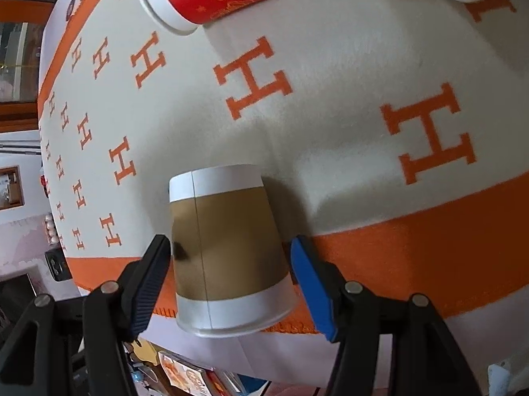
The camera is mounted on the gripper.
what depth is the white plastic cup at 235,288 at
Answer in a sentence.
By my estimate, the white plastic cup at 235,288 is 10.2 cm from the camera.
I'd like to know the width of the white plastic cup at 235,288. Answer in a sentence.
To grasp the white plastic cup at 235,288, the gripper must open about 5.6 cm.
